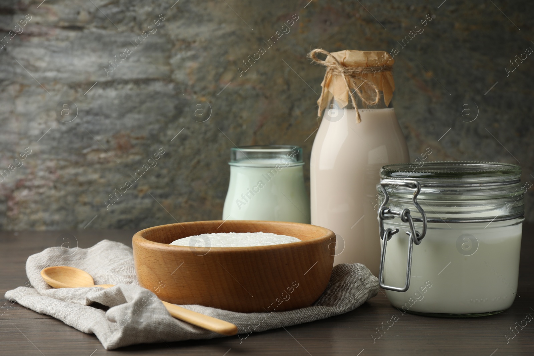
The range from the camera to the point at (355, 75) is 26 inches.
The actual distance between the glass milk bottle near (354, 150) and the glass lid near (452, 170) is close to 3 inches.
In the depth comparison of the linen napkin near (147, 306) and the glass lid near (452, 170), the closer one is the linen napkin.
